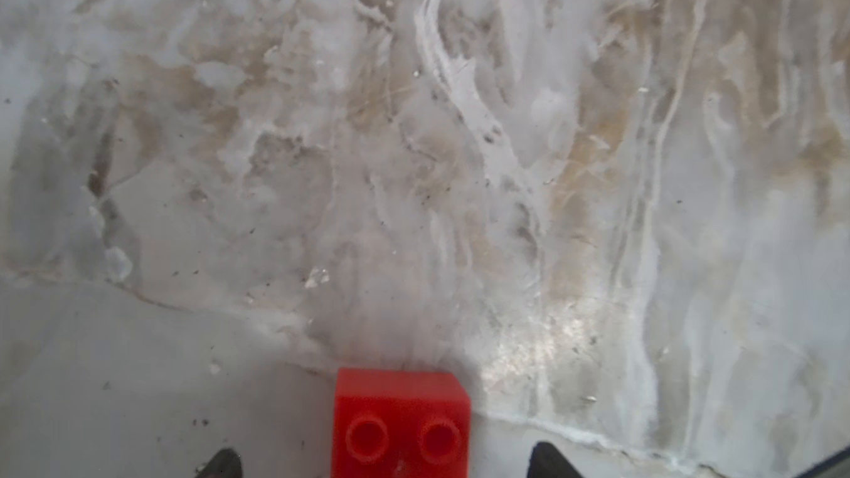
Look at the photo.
Tell me how far the end effector's fingertips are from the red lego @ <401, 414>. -> 1.3 centimetres.
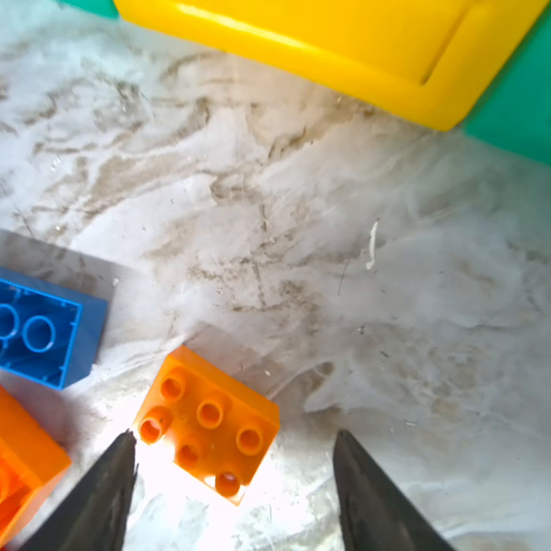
Tell me how far the end effector's fingertips are from the yellow container @ <414, 56>. -> 12.0 centimetres.
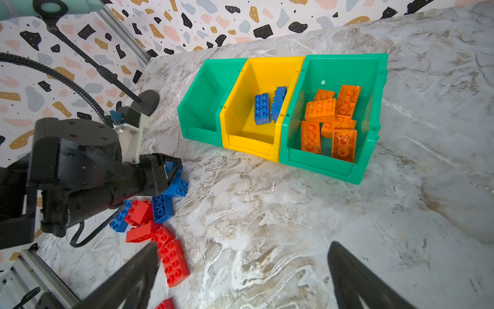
Tell me how far the end effector's fingertips are from the blue brick @ <162, 202>. -> 32.9 centimetres.
